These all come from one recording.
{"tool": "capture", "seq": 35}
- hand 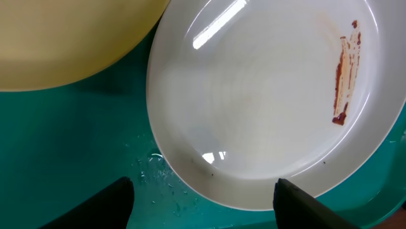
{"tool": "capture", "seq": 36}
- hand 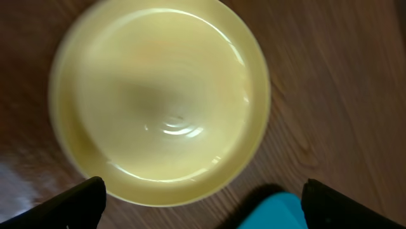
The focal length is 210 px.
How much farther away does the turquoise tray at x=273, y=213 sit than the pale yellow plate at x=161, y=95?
7.2 centimeters.
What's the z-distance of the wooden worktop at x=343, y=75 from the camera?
Looks like 29.8 centimeters.
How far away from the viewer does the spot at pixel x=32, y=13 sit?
Roughly 15.3 centimeters.
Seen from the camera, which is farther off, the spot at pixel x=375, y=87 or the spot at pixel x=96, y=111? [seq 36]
The spot at pixel x=375, y=87 lies farther out.
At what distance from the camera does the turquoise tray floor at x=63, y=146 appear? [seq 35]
Approximately 13.9 centimeters.
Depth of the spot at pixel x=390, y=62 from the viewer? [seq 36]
Around 33.7 centimeters.
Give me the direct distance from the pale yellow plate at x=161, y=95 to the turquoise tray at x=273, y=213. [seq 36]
Looks like 21.0 centimeters.
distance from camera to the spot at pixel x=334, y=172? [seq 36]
31.5 centimeters or so.
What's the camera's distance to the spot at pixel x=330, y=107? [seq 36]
The spot at pixel x=330, y=107 sits about 29.4 centimeters away.
